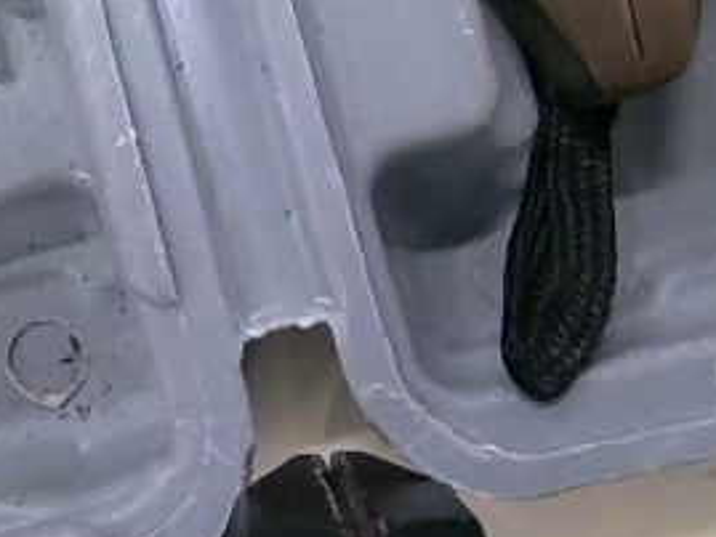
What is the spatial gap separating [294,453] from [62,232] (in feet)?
0.10

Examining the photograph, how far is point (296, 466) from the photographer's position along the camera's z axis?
0.318 feet

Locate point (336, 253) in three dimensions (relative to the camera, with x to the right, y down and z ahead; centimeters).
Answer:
(-0.2, -0.1, 9.5)

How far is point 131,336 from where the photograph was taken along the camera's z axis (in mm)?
99

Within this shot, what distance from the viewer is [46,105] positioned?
0.316 ft

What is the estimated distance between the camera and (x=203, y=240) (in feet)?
0.30

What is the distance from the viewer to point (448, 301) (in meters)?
0.11

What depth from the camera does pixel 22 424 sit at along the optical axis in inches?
3.87

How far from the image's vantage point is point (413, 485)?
93 millimetres

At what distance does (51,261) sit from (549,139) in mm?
50

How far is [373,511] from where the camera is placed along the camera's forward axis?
0.09m

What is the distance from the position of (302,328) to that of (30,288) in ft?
0.09

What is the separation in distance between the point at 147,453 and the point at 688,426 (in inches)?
1.94

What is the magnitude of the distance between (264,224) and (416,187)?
0.02 m

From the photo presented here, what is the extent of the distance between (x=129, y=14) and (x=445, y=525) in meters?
0.05

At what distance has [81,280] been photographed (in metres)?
0.10

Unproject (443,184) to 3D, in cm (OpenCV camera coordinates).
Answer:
(0.8, -0.8, 10.6)

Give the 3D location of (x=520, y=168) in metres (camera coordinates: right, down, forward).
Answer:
(0.016, -0.010, 0.108)
